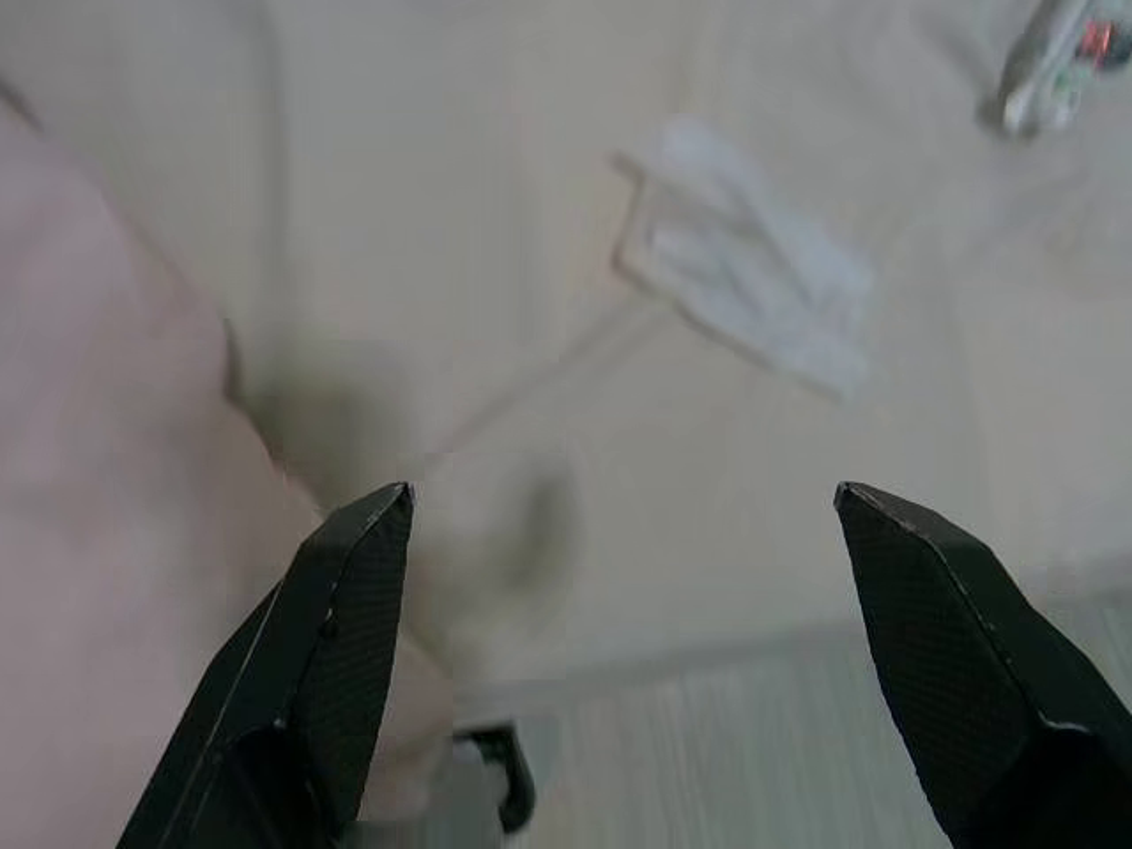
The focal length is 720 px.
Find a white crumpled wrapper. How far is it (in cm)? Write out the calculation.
Location: (752, 283)
Edge pixels: (617, 162), (867, 362)
Apparent span = √((867 - 617)² + (362 - 162)²) = 320 px
Real span ≈ 12.7 cm
Depth = focal length · real span / apparent span = 720 · 12.7 / 320 = 28.6 cm
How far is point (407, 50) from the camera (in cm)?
29.5
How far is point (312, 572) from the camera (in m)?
0.08
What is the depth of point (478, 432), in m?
0.27
